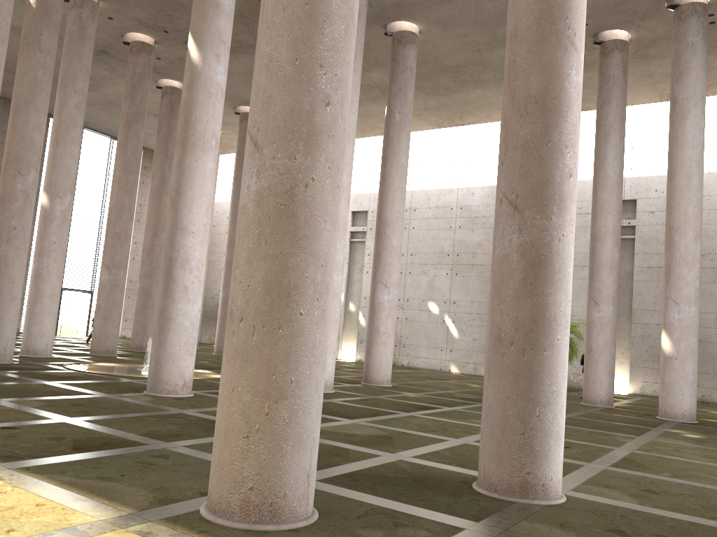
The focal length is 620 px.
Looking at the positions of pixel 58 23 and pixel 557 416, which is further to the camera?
pixel 58 23

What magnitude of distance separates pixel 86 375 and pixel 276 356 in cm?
1030

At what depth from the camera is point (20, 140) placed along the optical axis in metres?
14.7

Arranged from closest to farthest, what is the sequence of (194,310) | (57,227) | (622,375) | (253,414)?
(253,414) < (194,310) < (57,227) < (622,375)

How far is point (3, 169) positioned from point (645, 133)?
2162 cm

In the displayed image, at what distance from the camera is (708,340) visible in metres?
21.7

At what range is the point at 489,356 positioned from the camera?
6.12 metres

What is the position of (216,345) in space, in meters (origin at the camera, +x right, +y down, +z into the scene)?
(-5.85, 3.15, 25.51)

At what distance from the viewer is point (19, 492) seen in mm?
4671

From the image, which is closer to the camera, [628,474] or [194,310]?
[628,474]

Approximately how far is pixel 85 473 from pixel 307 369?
238cm

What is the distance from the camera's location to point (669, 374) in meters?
14.7

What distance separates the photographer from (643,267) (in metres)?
23.2

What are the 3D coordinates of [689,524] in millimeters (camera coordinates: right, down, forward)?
(2897, 2241, 5437)

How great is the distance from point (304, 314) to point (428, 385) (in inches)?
582

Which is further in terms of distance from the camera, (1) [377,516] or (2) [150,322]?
(2) [150,322]

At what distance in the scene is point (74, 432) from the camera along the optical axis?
7094mm

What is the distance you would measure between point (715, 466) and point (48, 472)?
27.5ft

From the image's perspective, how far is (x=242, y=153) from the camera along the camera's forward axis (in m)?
26.2

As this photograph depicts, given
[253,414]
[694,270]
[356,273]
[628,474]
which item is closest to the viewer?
[253,414]

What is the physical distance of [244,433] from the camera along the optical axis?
4404mm

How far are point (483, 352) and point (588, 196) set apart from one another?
7.61 metres

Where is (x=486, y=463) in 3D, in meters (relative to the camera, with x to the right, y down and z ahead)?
(1.23, 1.87, 5.96)
